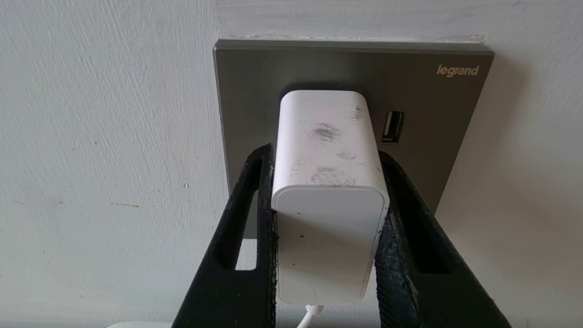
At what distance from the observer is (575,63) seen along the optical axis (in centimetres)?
12.4

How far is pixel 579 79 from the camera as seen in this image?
128mm

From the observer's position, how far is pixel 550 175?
153mm

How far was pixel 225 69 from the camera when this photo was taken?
117 mm

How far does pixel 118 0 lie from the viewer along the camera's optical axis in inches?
4.48

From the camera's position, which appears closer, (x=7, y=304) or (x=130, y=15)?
(x=130, y=15)

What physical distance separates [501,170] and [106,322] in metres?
0.236

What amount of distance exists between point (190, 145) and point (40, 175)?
0.226 feet

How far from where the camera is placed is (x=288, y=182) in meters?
0.092

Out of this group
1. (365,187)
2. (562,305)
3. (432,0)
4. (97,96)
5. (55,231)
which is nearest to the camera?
(365,187)

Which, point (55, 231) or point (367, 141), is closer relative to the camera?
point (367, 141)

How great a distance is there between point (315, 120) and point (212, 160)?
58 mm

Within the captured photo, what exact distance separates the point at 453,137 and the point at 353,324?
0.145 metres

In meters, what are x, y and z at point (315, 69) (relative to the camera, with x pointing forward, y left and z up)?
(0.117, -0.007, 0.029)

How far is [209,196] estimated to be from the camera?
0.163 m

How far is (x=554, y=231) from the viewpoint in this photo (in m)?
0.174

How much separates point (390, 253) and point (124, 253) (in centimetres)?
14.8

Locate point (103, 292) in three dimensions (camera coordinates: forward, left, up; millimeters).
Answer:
(209, 106, -73)

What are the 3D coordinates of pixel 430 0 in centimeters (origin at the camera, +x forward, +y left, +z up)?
(11.2, -4.1, 4.8)

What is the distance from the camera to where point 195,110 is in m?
0.137

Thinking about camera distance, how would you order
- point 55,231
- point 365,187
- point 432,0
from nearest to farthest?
point 365,187 → point 432,0 → point 55,231

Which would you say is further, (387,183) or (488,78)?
(488,78)

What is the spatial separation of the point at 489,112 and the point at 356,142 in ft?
0.209
